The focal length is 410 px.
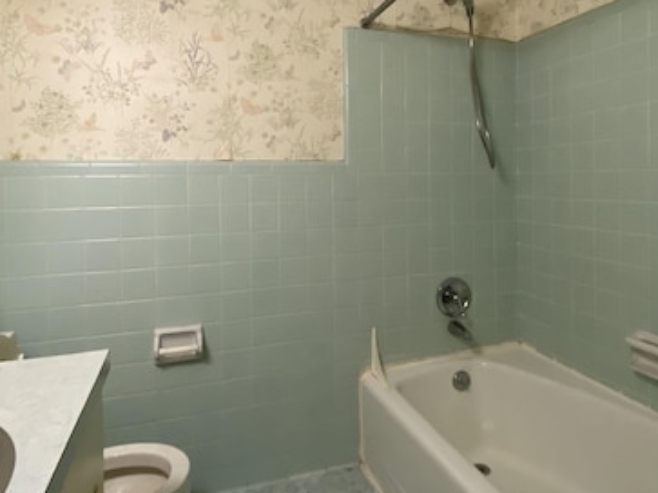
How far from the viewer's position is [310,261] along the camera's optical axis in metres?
1.52

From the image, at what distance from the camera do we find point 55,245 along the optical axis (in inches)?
51.5

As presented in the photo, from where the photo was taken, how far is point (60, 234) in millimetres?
1307

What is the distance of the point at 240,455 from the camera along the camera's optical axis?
1568 millimetres

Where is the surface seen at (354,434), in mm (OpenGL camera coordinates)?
(106, -685, -1670)

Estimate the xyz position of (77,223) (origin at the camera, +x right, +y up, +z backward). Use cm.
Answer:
(-78, 9, -131)

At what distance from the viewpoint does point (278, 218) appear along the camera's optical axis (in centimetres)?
146

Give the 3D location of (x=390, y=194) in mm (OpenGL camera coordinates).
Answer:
(244, 214, -1551)

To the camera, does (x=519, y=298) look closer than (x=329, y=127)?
No

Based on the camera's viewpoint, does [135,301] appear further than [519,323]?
No

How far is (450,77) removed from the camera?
1.54 m

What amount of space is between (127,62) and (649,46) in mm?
1634

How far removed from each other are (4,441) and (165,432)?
3.47 feet

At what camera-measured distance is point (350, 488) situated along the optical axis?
1581 mm

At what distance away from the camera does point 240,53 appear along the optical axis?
134 cm

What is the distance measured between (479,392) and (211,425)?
39.8 inches

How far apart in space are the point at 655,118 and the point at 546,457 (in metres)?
1.20

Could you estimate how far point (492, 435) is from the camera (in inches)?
66.0

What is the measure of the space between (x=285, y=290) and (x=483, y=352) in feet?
2.90

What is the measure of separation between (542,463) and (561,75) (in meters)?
1.41
